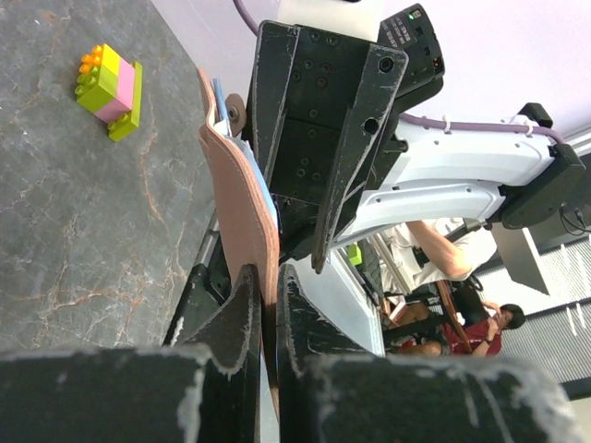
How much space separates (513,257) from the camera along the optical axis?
3.437 ft

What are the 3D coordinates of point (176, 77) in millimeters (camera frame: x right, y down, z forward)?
(-171, -206, 563)

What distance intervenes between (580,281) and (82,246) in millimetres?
5107

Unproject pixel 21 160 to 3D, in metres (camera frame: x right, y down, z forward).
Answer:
(-0.202, -0.045, 0.283)

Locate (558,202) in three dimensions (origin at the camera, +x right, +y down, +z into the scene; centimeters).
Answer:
(30.0, -2.2, 46.8)

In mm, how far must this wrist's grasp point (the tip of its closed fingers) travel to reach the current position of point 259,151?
76

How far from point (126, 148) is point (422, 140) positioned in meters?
0.292

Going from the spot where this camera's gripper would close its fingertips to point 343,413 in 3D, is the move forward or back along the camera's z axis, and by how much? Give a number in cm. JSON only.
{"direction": "back", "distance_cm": 11.8}

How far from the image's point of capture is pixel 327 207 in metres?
0.198

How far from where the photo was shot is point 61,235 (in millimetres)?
289

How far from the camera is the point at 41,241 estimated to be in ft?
0.891

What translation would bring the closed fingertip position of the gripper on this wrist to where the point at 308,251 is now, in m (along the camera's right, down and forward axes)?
(0.024, 0.016, 0.315)

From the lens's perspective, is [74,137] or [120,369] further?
[74,137]

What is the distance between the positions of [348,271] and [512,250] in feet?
1.458

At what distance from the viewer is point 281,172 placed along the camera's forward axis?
0.252 meters

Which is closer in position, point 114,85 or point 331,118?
point 331,118

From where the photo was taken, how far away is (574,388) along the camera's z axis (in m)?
3.545

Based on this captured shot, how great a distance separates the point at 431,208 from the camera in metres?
0.466

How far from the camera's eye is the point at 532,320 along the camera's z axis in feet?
13.834

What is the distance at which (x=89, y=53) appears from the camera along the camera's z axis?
1.321 feet

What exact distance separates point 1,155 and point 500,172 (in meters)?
0.453

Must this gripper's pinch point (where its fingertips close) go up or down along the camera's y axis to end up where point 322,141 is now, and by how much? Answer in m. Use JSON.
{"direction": "up", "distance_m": 0.067}

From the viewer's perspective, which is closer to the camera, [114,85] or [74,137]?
[74,137]

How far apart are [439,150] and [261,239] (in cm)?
31.2

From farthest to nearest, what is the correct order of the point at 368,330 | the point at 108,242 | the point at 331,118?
the point at 368,330, the point at 108,242, the point at 331,118

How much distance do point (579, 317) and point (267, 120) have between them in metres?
4.820

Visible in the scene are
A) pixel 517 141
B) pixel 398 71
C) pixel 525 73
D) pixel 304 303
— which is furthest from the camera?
pixel 525 73
